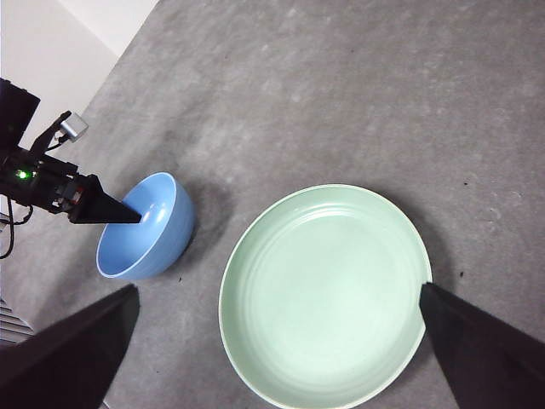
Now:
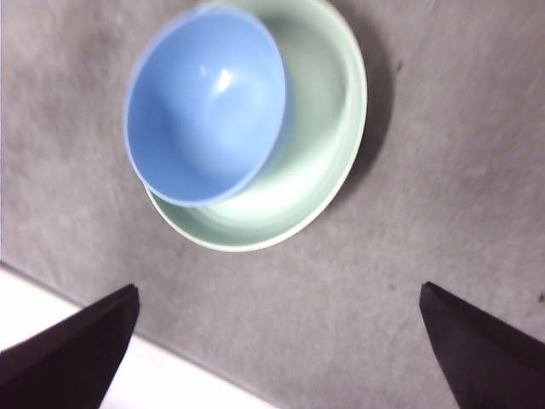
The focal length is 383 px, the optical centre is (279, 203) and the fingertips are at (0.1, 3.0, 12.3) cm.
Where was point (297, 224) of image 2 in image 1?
[372, 391]
